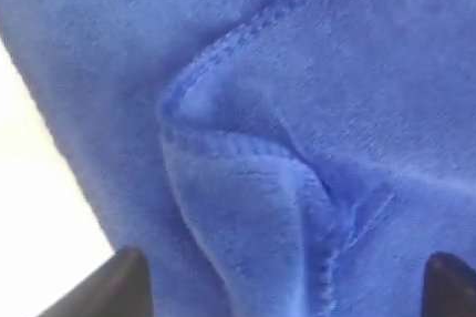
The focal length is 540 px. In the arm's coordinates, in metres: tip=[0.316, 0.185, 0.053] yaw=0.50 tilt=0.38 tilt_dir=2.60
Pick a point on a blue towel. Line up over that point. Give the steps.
Blue towel: pixel (386, 87)
Where the gripper would land: (306, 253)
Gap right in the picture ≈ 0.022 m
Gap up in the picture ≈ 0.048 m
Picture right, in the arm's axes = (cos(yaw), sin(yaw)) = (cos(0.50), sin(0.50)) = (0.878, 0.479)
Picture up, in the arm's axes = (-sin(yaw), cos(yaw)) = (-0.479, 0.878)
Move = gap right × picture right + gap up × picture up = 0.022 × (0.878, 0.479) + 0.048 × (-0.479, 0.878) = (-0.004, 0.053) m
New position = tip + move = (0.316, 0.185) + (-0.004, 0.053) = (0.312, 0.238) m
Length of the move = √((-0.004)² + 0.053²) = 0.053 m
Lined up already (within 0.02 m)? 0.053 ≥ 0.02, so no
